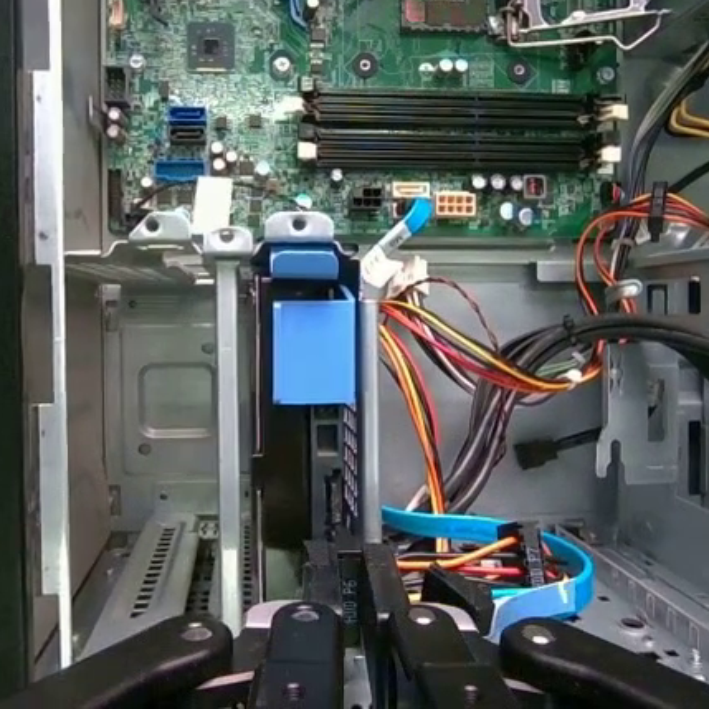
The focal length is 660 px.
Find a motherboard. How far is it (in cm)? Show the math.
Location: (308, 63)
Opposite edges: (104, 76), (617, 76)
Size in the image = 617 - 104 = 513 px
Actual size ≈ 24.3 cm
Distance from the camera = focal length · actual size / size in the image = 660 · 24.3 / 513 = 31.3 cm
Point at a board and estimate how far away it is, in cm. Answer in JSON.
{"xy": [161, 52], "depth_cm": 29.8}
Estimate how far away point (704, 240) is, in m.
0.285
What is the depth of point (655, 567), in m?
0.288
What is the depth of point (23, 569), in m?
0.144
